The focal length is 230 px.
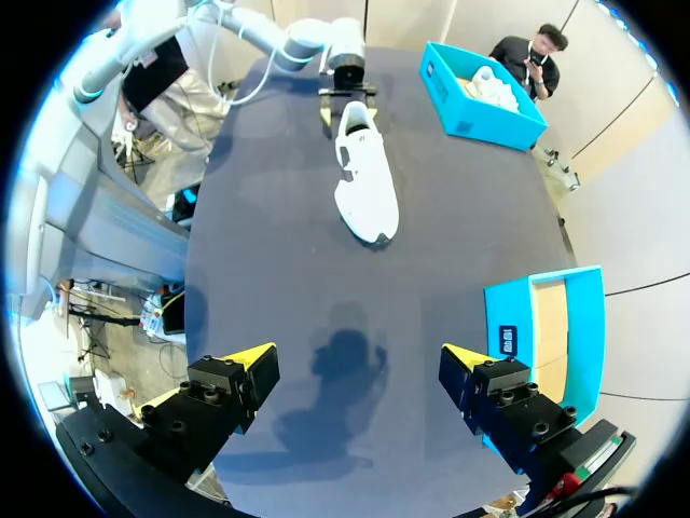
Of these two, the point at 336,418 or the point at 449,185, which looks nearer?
the point at 336,418

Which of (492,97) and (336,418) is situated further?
(492,97)

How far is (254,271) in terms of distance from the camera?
410 millimetres

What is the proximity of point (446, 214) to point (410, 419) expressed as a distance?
427mm

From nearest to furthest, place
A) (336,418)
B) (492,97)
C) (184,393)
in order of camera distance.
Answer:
(184,393) → (336,418) → (492,97)

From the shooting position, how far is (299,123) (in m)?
0.49

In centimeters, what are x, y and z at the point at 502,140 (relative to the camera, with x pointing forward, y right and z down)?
(49.4, 41.6, -36.3)

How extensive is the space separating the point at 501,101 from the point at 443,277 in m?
0.58

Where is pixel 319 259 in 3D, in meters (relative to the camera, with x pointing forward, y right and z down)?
(0.421, -0.076, -0.011)

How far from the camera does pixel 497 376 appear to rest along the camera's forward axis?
0.211 feet

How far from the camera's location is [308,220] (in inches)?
17.17

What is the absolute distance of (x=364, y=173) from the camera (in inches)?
14.76

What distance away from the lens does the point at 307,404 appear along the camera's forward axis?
0.36 m

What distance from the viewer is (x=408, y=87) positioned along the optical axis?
54.6 centimetres

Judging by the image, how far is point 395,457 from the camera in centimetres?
34.0

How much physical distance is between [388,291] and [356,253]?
9.4 cm

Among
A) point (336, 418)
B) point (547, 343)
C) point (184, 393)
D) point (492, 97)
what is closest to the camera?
point (184, 393)

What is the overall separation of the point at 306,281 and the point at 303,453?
0.36m

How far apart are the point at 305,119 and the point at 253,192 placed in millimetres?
247

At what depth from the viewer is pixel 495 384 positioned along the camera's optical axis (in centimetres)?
6.3

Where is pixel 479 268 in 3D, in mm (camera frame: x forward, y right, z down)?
(430, 249, 6)

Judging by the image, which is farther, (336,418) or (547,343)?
(547,343)

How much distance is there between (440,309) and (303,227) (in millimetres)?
309
